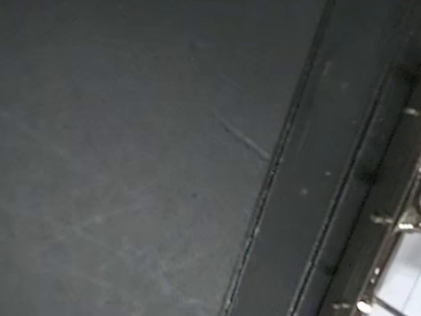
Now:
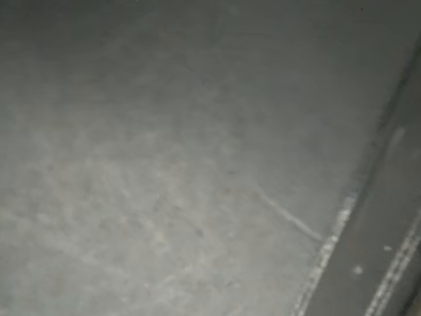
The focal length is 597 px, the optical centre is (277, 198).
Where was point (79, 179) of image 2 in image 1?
[69, 91]
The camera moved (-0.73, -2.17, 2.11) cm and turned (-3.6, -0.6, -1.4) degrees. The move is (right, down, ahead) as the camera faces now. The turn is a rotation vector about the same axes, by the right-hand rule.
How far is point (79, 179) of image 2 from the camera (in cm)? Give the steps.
Match in image 1: (69, 91)
Lens distortion: small, but non-square pixels can throw off triangulation
Depth by eye ~ 7.8 cm
